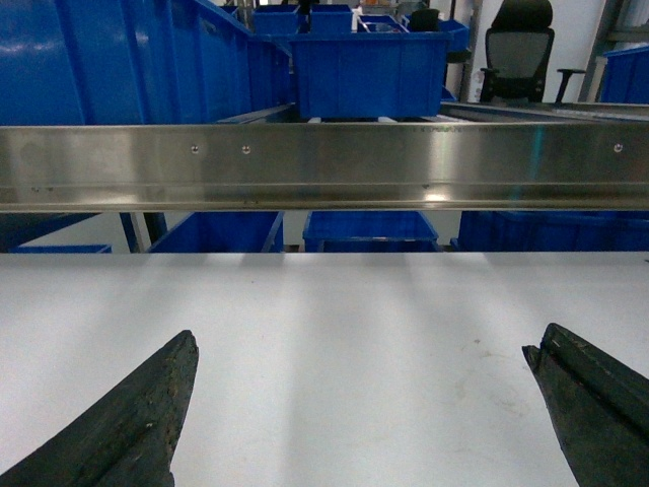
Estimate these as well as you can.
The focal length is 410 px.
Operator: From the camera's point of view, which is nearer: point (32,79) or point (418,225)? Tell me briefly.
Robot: Point (32,79) is nearer.
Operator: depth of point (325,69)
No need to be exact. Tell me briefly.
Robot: Estimated at 91 centimetres.
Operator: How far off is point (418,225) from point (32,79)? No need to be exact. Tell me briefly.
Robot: That's roughly 124 centimetres.
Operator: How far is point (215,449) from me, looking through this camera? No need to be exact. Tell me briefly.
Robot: Close to 31 centimetres.
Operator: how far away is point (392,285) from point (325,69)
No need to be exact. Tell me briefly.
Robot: 61 centimetres
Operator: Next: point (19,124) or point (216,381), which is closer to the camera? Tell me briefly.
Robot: Should be point (216,381).
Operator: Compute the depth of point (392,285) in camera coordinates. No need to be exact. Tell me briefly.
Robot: Somewhere near 50 centimetres.
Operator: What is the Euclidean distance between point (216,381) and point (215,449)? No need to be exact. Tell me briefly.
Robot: roughly 7 centimetres
